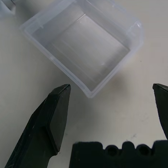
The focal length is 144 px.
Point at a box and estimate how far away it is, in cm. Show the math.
Pixel: (83, 48)
Edges: (54, 1), (120, 65)
Apparent size = √((120 - 54)² + (65 - 1)²) = 92 px
Physical size ≈ 13.1 cm
Depth = focal length × physical size / apparent size = 144 × 13.1 / 92 = 20.5 cm
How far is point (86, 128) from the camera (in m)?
0.167
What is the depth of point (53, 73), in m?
0.184
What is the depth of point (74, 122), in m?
0.168
